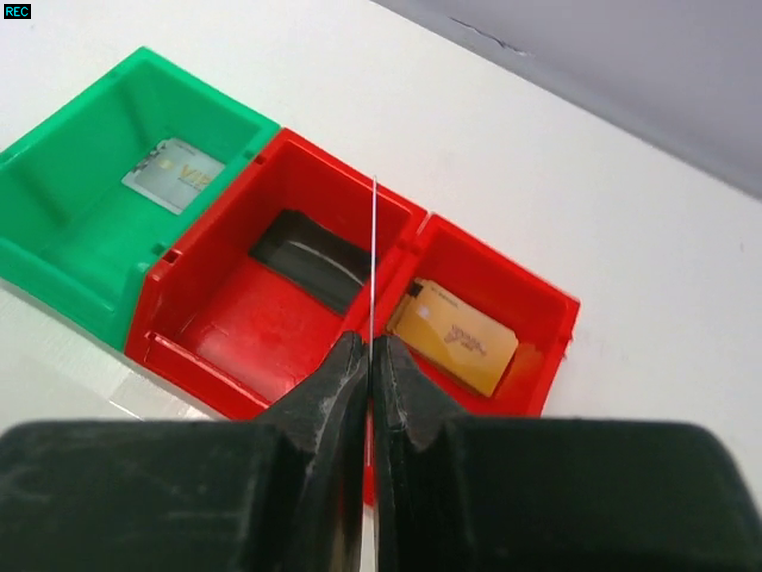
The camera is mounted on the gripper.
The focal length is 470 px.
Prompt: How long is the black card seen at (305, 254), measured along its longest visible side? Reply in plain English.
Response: I'd put the black card seen at (305, 254) at 85 mm.

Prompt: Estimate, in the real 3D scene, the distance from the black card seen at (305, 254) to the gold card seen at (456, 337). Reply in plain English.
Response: I'd say 132 mm.

